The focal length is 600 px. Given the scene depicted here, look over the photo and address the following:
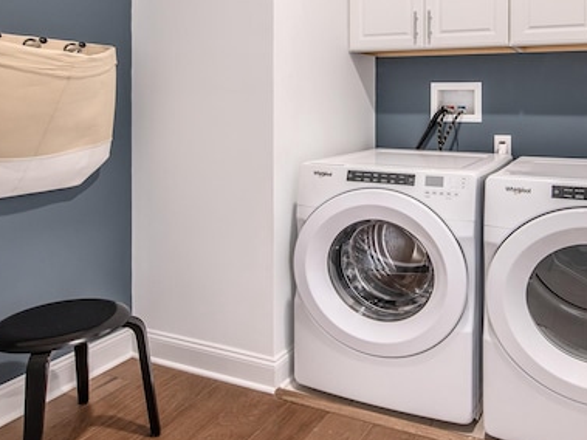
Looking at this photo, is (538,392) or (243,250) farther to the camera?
(243,250)

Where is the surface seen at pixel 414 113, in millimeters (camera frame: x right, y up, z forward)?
(579, 507, 2831)

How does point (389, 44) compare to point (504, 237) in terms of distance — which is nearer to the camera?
point (504, 237)

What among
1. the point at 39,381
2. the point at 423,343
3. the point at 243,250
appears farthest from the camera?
the point at 243,250

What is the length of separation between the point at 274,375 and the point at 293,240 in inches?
20.2

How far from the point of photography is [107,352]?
2525mm

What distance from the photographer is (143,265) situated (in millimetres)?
2605

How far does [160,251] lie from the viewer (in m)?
2.55

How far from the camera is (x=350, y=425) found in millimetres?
2048

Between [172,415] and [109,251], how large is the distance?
73 cm

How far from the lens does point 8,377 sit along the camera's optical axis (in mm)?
2118

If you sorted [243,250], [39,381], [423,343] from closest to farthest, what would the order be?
[39,381] < [423,343] < [243,250]

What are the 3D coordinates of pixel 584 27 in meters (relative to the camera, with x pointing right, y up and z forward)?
(1.09, 0.72, 2.15)

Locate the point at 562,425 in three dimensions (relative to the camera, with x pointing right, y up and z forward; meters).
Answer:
(0.81, -0.61, 1.74)

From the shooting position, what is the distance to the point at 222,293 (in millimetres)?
2399

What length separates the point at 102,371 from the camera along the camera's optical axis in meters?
2.50

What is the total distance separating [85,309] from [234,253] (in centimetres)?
62

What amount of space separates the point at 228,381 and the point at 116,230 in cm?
77

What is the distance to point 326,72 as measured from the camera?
2.50 m

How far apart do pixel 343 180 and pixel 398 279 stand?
42 cm

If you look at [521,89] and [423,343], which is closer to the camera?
[423,343]

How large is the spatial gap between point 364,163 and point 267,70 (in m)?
0.48

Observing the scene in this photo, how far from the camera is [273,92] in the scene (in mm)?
2171
